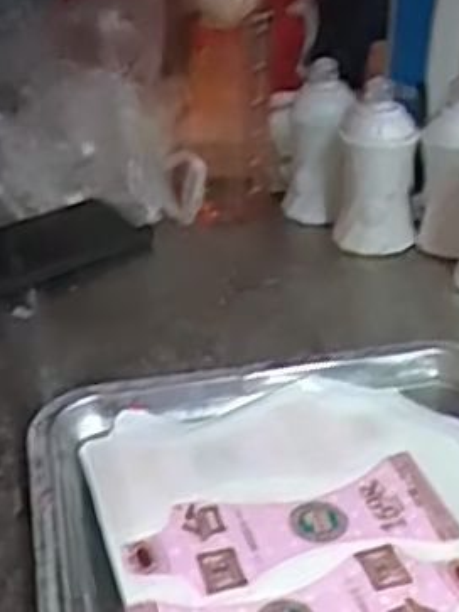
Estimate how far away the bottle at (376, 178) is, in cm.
71.2
